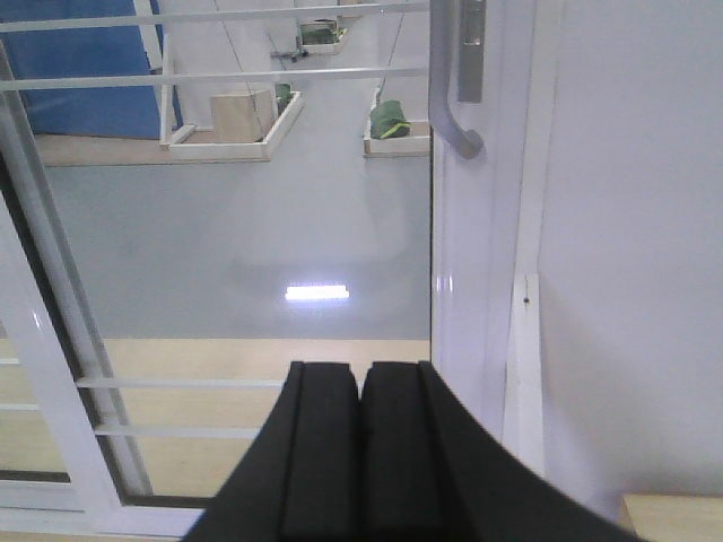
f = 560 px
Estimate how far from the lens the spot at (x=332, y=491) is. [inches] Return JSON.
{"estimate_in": 3.1}
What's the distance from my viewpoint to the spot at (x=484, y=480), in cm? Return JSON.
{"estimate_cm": 7.7}
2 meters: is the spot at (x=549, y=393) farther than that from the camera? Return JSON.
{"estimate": false}
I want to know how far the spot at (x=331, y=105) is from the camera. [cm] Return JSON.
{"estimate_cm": 65.1}
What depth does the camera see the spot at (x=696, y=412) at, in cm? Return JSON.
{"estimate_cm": 81.0}
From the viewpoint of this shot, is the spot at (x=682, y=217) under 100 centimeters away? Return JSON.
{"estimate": true}
